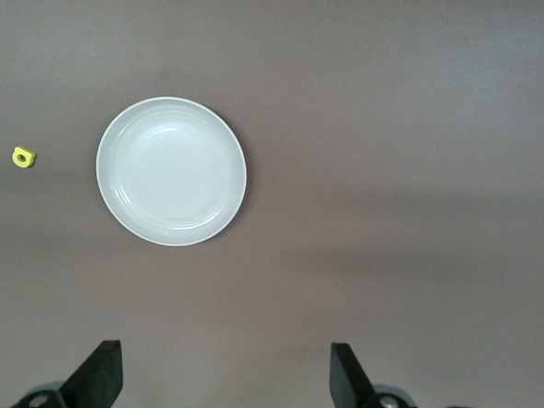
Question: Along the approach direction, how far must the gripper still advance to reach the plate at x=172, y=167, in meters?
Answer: Close to 0.335 meters.

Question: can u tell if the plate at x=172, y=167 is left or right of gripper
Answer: The plate at x=172, y=167? left.

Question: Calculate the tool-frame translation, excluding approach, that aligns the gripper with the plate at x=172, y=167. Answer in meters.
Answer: Move 0.096 meters left and 0.096 meters up.

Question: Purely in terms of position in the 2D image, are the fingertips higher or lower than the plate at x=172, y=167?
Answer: The fingertips are lower in the 2D image.

